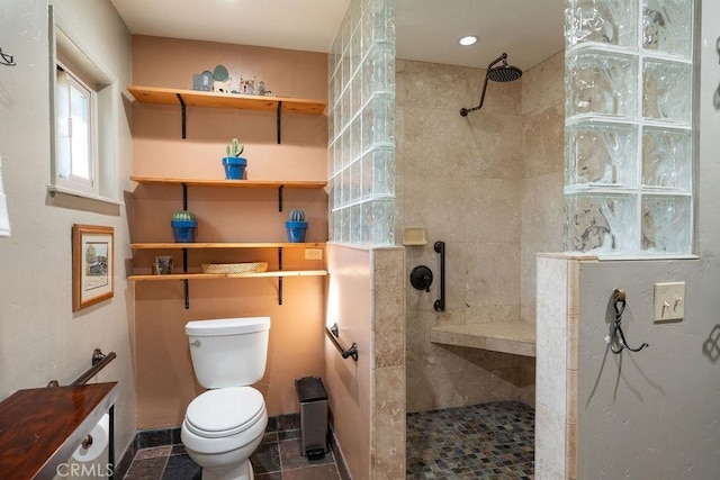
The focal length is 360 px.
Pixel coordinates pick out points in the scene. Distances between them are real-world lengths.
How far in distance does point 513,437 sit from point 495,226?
1.40 metres

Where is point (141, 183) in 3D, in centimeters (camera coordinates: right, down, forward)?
(-135, -35, 222)

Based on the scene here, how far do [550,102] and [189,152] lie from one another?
2409mm

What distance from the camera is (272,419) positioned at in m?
2.39

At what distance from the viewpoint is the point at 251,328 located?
6.89ft

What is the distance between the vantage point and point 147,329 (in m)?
2.23

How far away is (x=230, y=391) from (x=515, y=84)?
2828 mm

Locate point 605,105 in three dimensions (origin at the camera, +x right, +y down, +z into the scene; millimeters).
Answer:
(673, -370, 983)

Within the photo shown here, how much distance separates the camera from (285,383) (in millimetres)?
2420

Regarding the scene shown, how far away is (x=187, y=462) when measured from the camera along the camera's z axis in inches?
82.0

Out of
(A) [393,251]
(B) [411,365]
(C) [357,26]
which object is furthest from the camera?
(B) [411,365]

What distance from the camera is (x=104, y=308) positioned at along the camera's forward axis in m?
1.79

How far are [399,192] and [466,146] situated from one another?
61cm

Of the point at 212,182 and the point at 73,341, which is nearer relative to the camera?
the point at 73,341

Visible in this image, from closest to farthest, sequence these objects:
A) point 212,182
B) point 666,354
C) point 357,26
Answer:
point 666,354
point 357,26
point 212,182

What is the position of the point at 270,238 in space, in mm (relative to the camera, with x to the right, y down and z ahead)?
(-600, -8, 2408)

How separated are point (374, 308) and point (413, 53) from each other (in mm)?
1841

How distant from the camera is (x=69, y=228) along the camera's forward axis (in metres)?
1.46

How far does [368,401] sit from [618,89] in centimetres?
135

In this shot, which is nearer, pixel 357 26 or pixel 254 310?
pixel 357 26

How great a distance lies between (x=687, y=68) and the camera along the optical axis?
1033 millimetres

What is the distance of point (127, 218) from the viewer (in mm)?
2121

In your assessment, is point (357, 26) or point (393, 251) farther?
point (357, 26)
